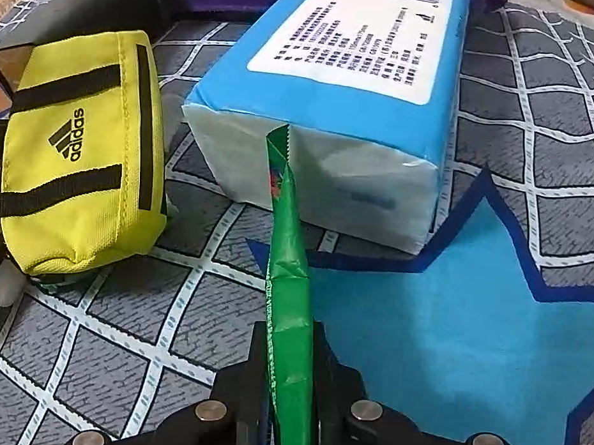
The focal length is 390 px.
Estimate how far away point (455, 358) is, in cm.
12.2
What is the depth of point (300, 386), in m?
0.083
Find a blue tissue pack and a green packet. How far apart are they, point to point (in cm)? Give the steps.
Blue tissue pack: pixel (345, 80), depth ≈ 12.0 cm
Green packet: pixel (290, 310), depth ≈ 9.4 cm
Gap across the image ≈ 7.1 cm
Depth gap = 12.0 - 9.4 = 2.6 cm
Total distance = sqrt(gap across the image^2 + depth gap^2) = sqrt(7.1^2 + 2.6^2) = 7.6 cm
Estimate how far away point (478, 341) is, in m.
0.123
